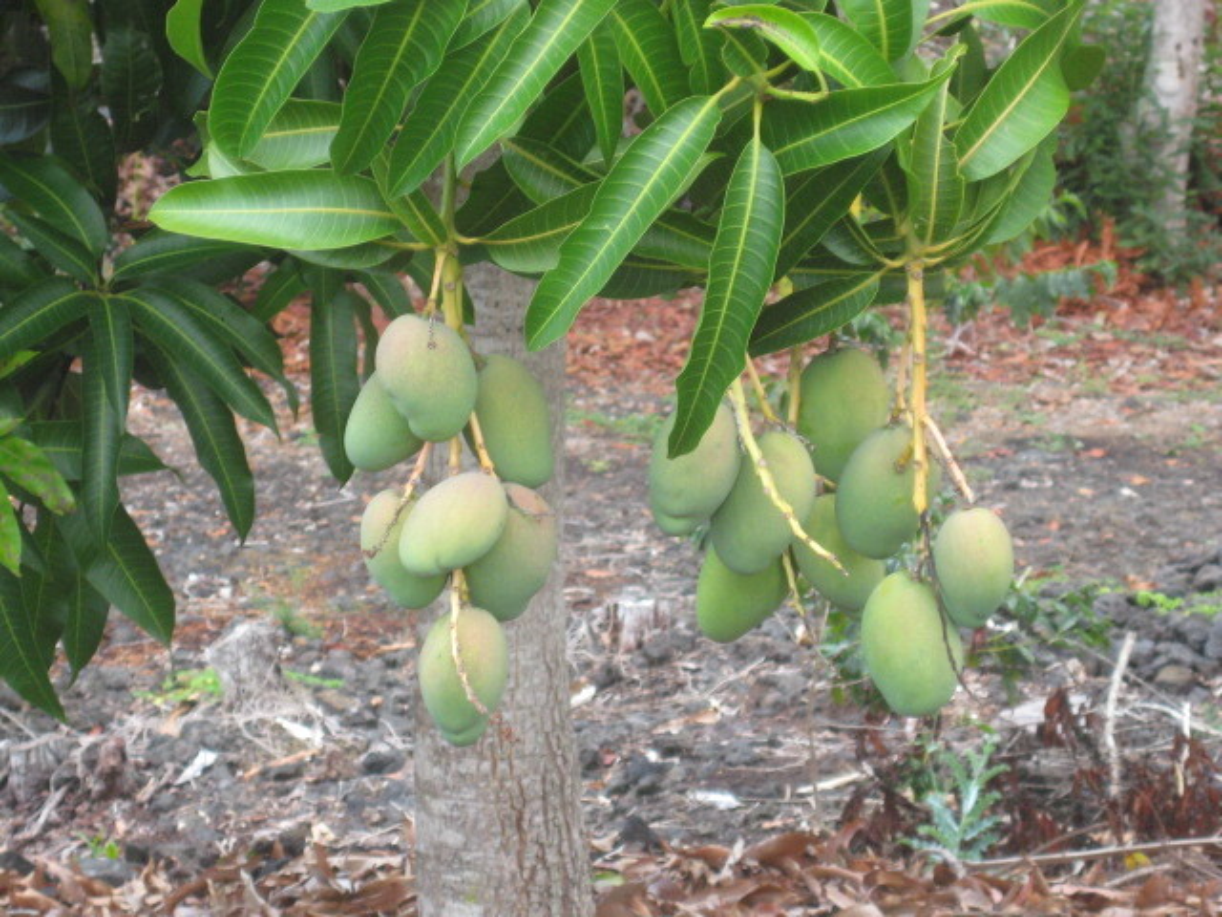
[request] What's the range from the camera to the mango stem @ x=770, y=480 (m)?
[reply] About 1.7 m.
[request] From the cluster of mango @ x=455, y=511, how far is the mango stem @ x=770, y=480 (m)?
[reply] About 0.2 m.
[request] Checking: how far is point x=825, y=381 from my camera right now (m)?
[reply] About 1.8 m.
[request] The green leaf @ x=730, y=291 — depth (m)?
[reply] About 1.6 m.
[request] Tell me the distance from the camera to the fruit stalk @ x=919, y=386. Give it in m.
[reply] About 1.6 m.
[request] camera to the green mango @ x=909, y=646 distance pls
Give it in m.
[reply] About 1.7 m.
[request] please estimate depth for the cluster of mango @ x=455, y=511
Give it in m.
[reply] About 1.6 m.
